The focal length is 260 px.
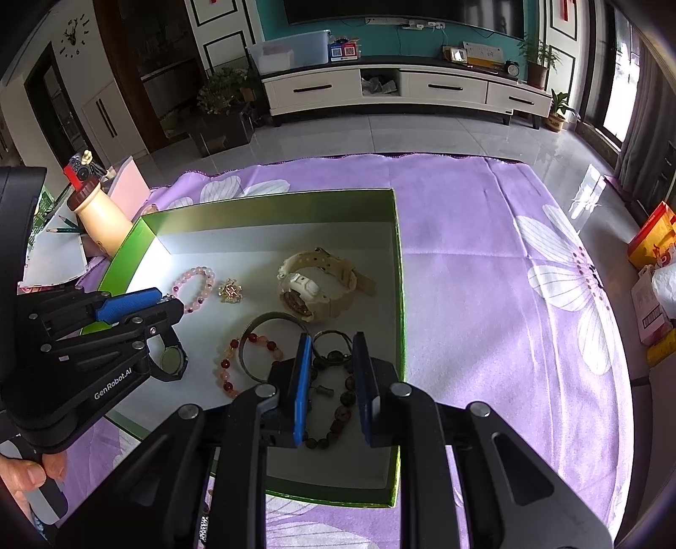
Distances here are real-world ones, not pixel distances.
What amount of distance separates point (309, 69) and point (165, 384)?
5.465 ft

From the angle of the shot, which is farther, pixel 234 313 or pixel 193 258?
pixel 193 258

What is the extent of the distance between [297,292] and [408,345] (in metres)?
0.096

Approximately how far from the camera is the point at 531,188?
28.7 centimetres

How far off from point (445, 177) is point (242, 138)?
1.519m

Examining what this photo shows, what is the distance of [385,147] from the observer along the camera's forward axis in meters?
1.214

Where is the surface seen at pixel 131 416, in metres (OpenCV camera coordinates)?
(-0.205, 0.143, 0.173)

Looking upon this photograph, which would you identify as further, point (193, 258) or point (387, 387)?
point (193, 258)

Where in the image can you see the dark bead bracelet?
(338, 418)

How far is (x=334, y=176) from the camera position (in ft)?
1.110

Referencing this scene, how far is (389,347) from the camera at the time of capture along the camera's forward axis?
0.623 ft

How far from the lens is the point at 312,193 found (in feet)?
0.661

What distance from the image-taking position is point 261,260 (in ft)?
0.859

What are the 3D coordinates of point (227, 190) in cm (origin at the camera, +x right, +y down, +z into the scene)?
(-16.3, -13.0, 36.2)

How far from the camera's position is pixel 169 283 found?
0.264 metres

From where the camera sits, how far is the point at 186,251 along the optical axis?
282 millimetres

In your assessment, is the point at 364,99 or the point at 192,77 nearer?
the point at 364,99

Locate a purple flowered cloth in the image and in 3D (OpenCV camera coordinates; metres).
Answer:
(486,254), at (0.156, -0.021, 0.233)

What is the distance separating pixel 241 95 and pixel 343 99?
71.0 centimetres
